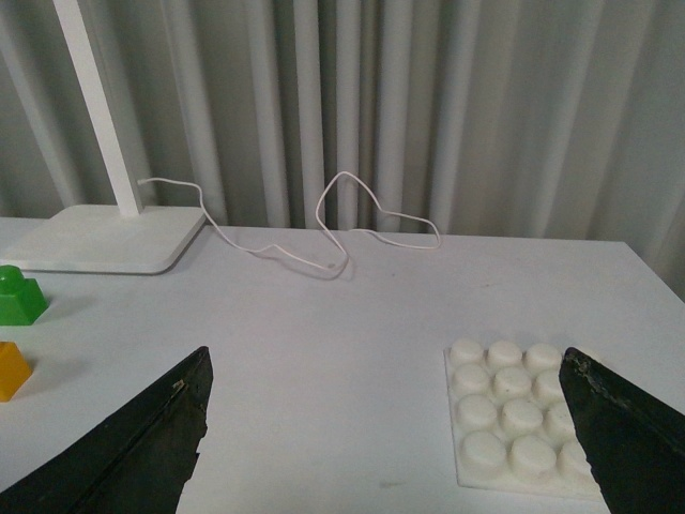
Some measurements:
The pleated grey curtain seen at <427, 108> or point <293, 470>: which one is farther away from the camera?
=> pleated grey curtain seen at <427, 108>
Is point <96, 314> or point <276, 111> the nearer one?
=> point <96, 314>
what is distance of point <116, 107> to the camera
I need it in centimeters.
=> 54.1
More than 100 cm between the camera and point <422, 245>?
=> No
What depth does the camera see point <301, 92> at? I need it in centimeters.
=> 52.9
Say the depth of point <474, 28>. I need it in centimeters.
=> 47.8
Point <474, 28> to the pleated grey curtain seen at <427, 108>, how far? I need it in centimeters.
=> 10.7
